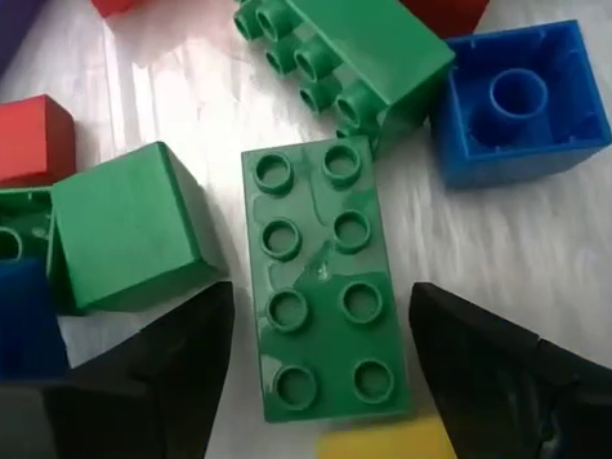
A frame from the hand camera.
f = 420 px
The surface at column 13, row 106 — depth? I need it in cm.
11.3 cm.
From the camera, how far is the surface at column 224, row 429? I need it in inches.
4.2 in.
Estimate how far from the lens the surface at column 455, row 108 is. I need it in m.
0.099 m.
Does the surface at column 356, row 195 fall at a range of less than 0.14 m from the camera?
Yes.
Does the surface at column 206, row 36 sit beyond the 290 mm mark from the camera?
No.
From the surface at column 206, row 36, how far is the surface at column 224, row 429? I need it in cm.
11.7 cm.
